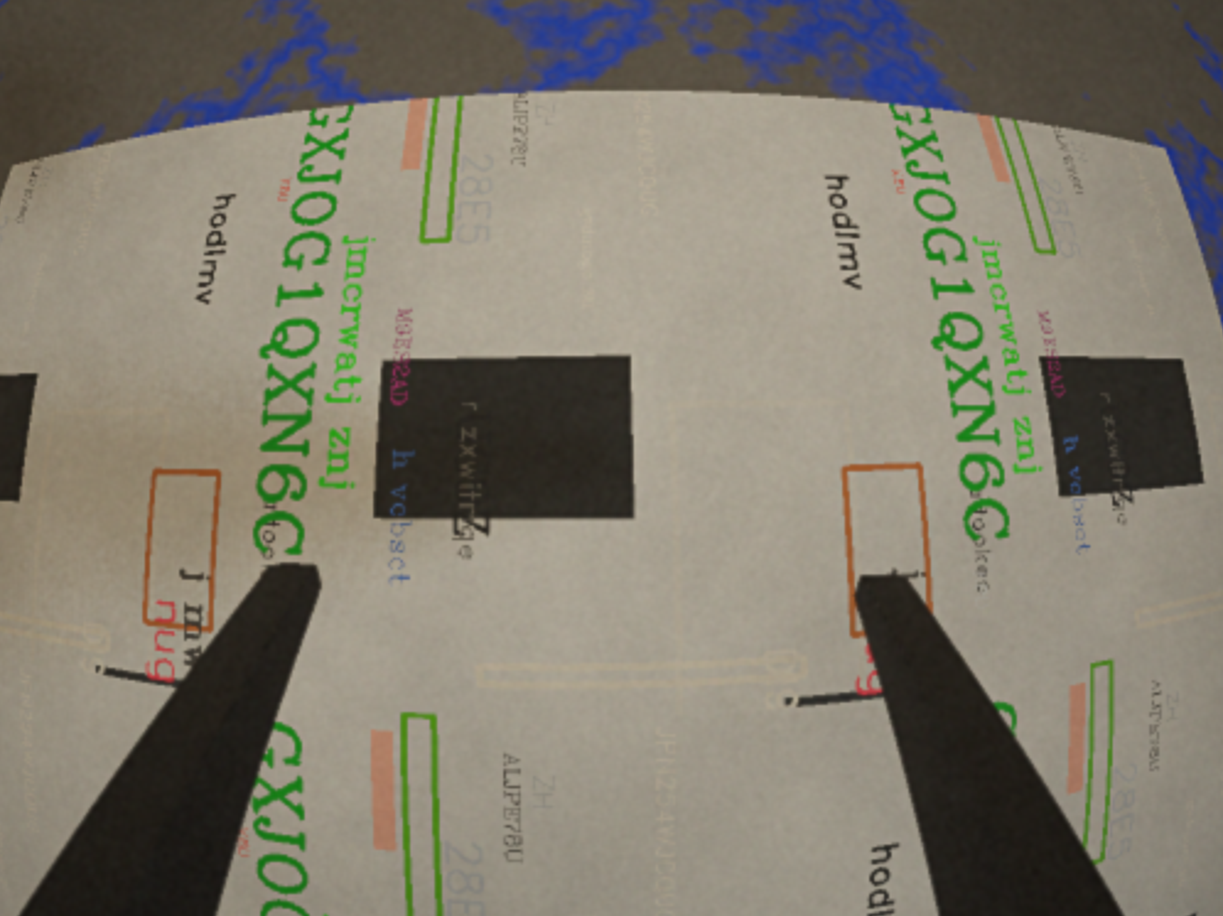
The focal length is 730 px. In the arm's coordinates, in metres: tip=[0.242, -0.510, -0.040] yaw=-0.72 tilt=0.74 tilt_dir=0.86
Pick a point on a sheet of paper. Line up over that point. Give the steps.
Sheet of paper: pixel (600, 529)
Going straight down, the gripper lands at: (589, 592)
Gap right in the image ≈ 0.002 m
Gap up in the image ≈ 0.010 m
Image right, in the arm's axes = (cos(yaw), sin(yaw)) = (cos(-0.72), sin(-0.72)) = (0.752, -0.659)
Image up, in the arm's axes = (-sin(yaw), cos(yaw)) = (0.659, 0.752)
Move = gap right × image right + gap up × image up = 0.002 × (0.752, -0.659) + 0.010 × (0.659, 0.752) = (0.008, 0.006) m
Target = tip + move = (0.242, -0.510) + (0.008, 0.006) = (0.250, -0.504) m
Length of the move = √(0.008² + 0.006²) = 0.010 m
Lined up to begin with (within 0.02 m)? 0.010 < 0.02, so yes
